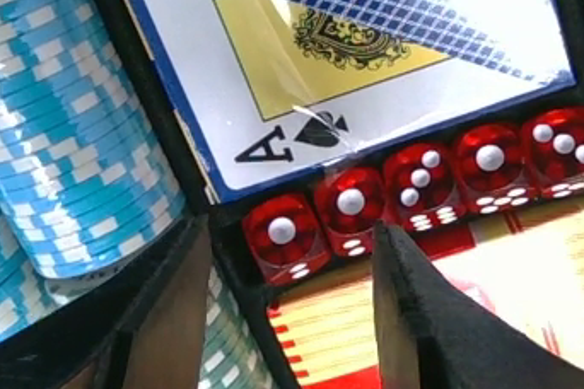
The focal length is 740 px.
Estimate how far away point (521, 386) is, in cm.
7.1
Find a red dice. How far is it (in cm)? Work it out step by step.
Location: (284, 241)
Edge pixels: (267, 200), (304, 277)
Apparent size = √((304 − 267)² + (277 − 200)²) = 85 px
Physical size ≈ 2.2 cm
Depth = focal length × physical size / apparent size = 740 × 2.2 / 85 = 19.2 cm
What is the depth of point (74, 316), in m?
0.09
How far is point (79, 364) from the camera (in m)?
0.08
